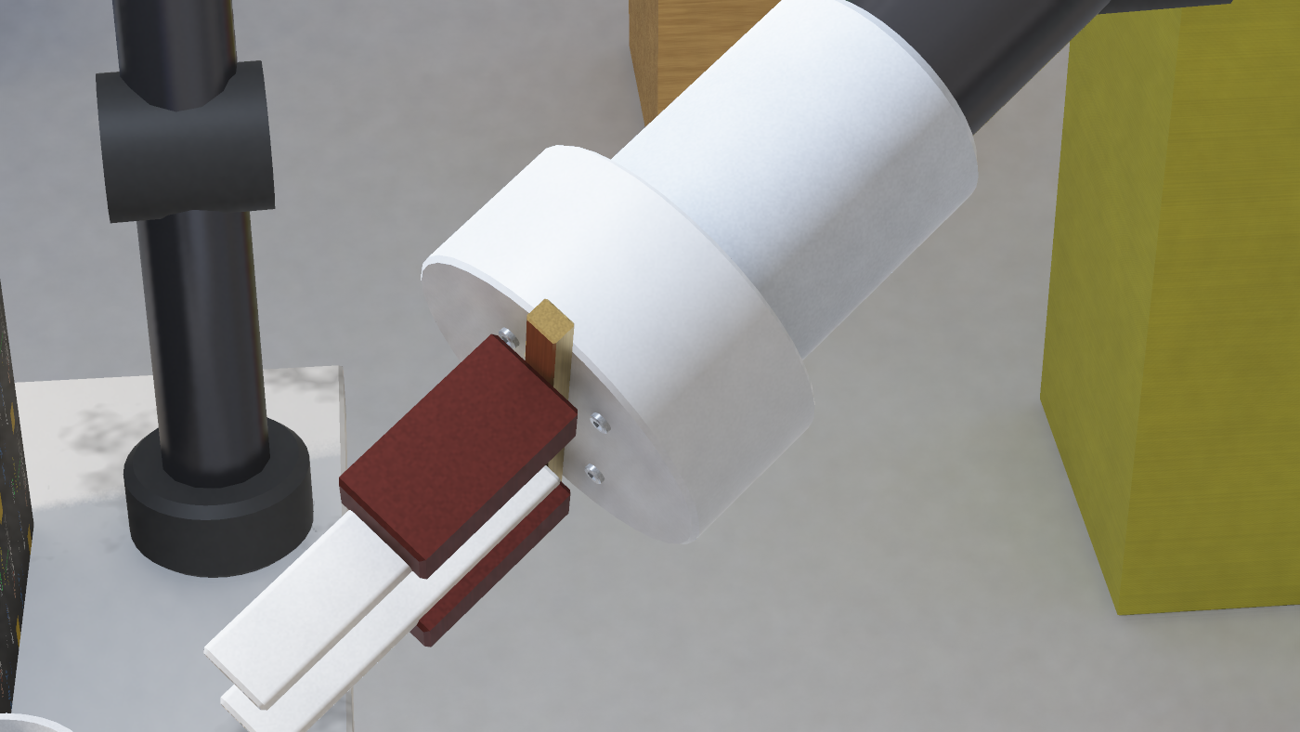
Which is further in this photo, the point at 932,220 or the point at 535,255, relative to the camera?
the point at 932,220

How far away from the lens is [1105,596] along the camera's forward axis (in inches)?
99.17

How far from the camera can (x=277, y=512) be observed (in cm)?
120.0

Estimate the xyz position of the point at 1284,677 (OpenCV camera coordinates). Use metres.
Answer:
(0.501, 0.246, 2.433)

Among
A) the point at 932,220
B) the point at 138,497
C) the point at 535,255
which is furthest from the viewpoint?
the point at 138,497

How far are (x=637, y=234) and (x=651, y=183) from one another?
0.023 meters

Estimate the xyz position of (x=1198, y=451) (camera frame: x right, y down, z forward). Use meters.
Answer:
(0.428, 0.067, 2.409)

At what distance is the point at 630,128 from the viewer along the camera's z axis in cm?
317.0

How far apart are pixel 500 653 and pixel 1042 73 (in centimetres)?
111.0

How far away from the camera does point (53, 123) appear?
3180 millimetres

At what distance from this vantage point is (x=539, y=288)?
0.623 metres

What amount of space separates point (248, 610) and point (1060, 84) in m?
2.706

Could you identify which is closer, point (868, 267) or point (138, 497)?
point (868, 267)

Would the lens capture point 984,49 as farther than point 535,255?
Yes

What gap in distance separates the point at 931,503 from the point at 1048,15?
77.26 inches

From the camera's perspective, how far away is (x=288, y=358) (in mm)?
2814

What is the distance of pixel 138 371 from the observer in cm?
279.6

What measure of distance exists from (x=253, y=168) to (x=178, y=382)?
102 millimetres

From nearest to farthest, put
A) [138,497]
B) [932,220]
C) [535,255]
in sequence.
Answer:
1. [535,255]
2. [932,220]
3. [138,497]

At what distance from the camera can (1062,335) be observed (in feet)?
8.670

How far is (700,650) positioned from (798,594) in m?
0.109

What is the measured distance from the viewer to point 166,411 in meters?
1.186

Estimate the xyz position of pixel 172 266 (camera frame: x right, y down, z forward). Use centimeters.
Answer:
(-17.7, -3.7, 114.4)
